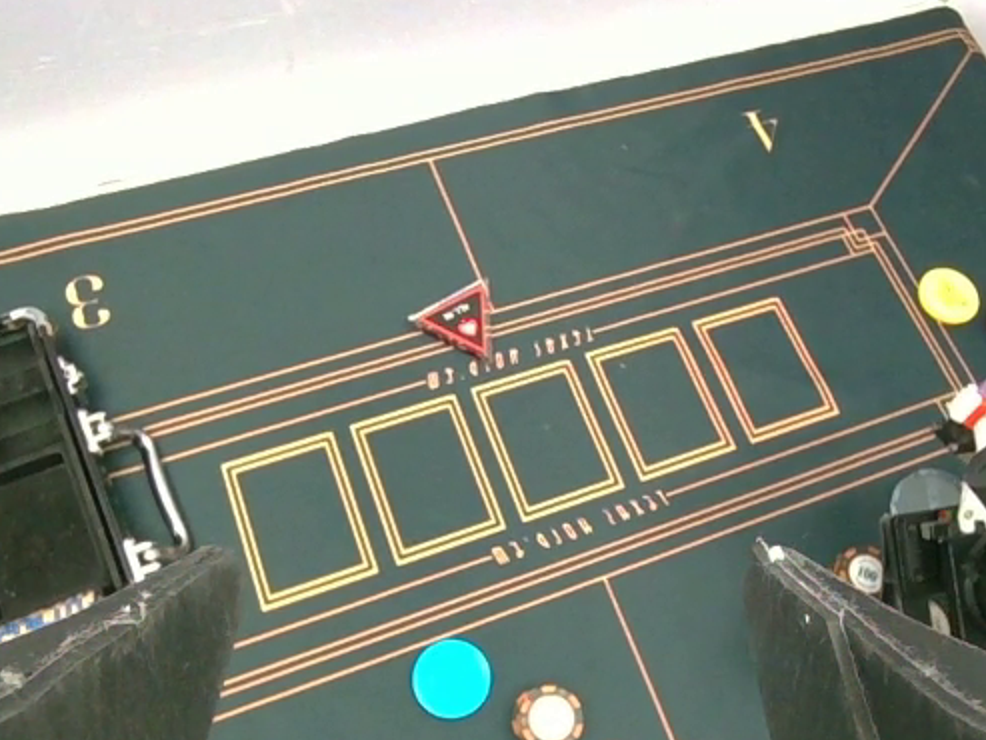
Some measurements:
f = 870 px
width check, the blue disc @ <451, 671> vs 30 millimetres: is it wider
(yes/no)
Yes
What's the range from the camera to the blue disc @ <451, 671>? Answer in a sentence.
The depth is 562 millimetres.
